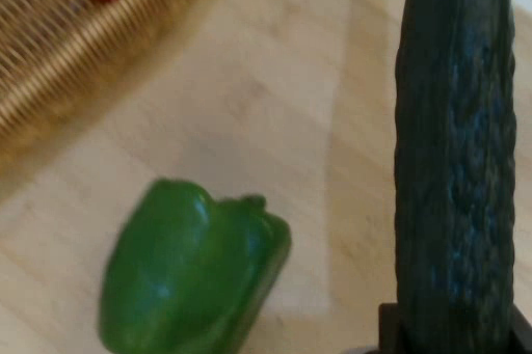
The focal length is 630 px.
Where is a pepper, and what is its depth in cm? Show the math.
Position in the image: (186, 278)
Endpoints: (116, 244), (261, 306)
Apparent size = sqrt((261 - 116)**2 + (306 - 244)**2) = 158 px
Real size ~ 6.8 cm
Distance from the camera = focal length * real size / apparent size = 630 * 6.8 / 158 = 27.1 cm
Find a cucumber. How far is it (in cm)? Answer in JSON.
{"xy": [456, 190], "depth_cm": 14.3}
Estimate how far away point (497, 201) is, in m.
0.145
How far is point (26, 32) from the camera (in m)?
0.329
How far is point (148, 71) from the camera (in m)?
0.327
